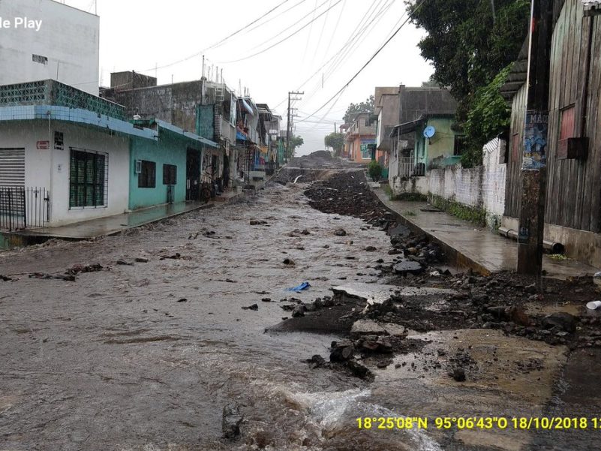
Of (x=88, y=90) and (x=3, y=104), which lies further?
(x=88, y=90)

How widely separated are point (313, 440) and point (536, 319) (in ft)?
9.71

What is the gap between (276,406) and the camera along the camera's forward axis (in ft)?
10.9

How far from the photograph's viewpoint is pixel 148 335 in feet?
15.8

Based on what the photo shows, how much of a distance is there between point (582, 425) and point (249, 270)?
632 cm

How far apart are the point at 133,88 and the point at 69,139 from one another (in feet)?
61.5

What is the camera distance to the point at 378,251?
1094 centimetres

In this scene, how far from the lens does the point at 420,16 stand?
20914 millimetres

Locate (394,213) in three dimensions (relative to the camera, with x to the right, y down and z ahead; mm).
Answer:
(3219, -414, 17410)

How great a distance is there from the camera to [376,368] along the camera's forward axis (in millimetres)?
3869

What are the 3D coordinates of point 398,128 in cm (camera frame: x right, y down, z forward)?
(573, -573, 2980)

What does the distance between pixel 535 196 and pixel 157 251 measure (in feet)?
24.0

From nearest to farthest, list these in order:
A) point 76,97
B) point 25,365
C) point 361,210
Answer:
point 25,365, point 76,97, point 361,210

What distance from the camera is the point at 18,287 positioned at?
272 inches

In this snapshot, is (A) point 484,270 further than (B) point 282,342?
Yes

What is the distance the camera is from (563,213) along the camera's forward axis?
27.0 feet

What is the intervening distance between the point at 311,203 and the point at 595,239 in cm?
1870

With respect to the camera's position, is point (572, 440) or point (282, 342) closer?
point (572, 440)

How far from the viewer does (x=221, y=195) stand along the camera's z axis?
27366mm

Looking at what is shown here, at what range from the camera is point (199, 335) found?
4816 millimetres

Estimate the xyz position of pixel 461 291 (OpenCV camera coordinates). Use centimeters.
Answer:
(200, 83, 635)

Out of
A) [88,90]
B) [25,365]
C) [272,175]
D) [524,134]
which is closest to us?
[25,365]

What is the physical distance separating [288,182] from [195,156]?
18395mm
